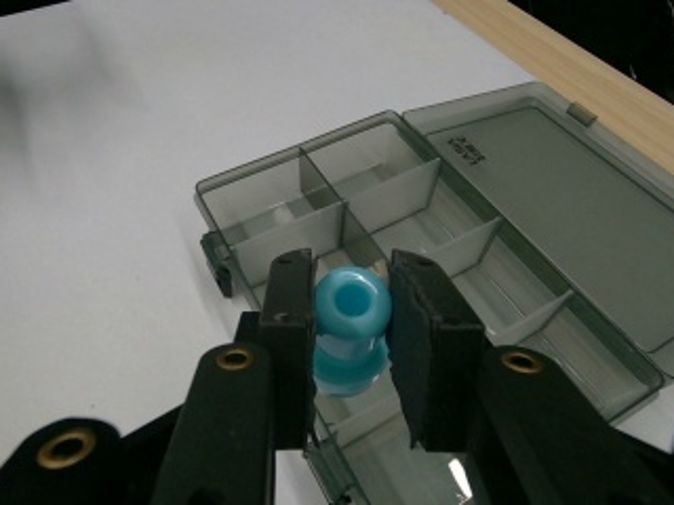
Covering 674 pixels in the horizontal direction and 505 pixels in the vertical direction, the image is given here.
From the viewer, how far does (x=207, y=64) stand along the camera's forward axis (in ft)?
1.237

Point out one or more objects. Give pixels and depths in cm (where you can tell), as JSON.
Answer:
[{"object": "blue spool-shaped bead", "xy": [348, 329], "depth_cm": 8.6}, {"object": "box", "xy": [514, 211]}]

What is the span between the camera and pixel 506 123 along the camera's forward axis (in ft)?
1.073

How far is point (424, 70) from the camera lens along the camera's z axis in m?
0.374

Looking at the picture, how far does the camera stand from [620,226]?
282 mm

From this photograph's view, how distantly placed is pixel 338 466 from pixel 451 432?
11.2 centimetres

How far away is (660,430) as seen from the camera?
222mm

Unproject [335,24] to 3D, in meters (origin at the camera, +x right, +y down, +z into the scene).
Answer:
(-0.002, -0.206, 0.412)

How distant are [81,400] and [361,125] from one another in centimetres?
21.3

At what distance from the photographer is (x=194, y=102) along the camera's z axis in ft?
1.143

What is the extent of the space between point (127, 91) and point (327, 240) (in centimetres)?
22.5

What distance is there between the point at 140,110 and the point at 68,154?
0.063 metres

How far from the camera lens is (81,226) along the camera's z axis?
27.9 cm

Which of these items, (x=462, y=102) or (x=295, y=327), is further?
(x=462, y=102)

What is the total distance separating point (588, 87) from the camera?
400 millimetres

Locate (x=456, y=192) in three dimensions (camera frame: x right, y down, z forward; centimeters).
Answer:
(6.6, -3.4, 26.3)

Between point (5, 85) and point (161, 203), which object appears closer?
point (161, 203)

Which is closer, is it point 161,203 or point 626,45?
point 161,203
